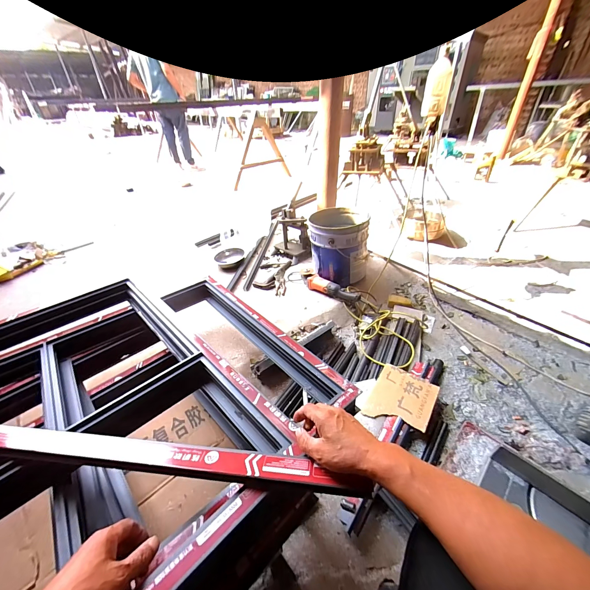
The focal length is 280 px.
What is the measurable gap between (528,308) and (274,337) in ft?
4.207

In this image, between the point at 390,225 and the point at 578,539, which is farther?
the point at 390,225

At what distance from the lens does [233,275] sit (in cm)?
154.1

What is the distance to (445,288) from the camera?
1428 mm

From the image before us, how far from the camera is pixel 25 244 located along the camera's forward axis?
185.6cm

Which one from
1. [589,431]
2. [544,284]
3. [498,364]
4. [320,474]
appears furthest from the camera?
[544,284]

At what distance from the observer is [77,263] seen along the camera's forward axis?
175.8cm

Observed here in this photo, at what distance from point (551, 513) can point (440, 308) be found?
81.3 cm

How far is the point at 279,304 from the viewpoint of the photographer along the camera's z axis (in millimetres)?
1314

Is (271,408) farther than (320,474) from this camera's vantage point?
Yes

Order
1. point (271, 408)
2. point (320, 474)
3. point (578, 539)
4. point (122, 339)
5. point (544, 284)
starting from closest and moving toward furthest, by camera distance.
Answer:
point (320, 474), point (271, 408), point (578, 539), point (122, 339), point (544, 284)

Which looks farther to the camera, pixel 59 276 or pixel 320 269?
pixel 59 276

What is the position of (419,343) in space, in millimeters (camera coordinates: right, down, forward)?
(510, 197, 1146)

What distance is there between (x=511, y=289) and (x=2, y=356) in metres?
2.076

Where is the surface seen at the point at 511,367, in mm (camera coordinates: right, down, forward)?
(843, 283, 1089)

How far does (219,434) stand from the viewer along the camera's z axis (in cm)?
83.8

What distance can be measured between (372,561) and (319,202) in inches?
54.81

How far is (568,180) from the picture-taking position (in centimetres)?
188.5

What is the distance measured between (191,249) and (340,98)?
122.9 centimetres

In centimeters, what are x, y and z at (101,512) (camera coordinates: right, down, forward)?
(-37.4, 42.1, 54.3)

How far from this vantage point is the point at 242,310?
3.118 feet

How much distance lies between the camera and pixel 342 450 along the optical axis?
1.293 ft

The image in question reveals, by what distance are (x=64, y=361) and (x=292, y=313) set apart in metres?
0.802
